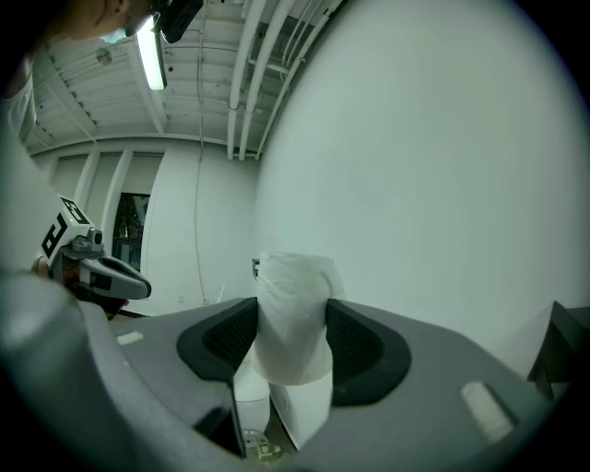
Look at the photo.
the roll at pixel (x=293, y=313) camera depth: 9.4 centimetres
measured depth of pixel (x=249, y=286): 171.8 centimetres
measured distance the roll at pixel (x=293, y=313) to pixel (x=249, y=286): 184.2 centimetres
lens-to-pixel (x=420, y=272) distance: 15.7 centimetres
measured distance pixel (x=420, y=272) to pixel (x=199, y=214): 212.2 centimetres
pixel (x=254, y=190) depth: 196.9 centimetres
